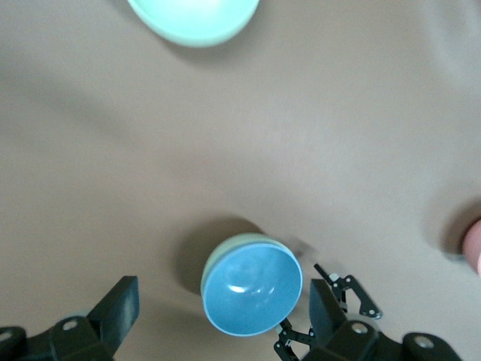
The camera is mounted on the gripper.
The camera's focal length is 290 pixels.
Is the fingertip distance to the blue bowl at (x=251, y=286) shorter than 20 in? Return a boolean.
True
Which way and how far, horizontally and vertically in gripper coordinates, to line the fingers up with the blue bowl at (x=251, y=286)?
0.9 in to the right, 4.2 in down
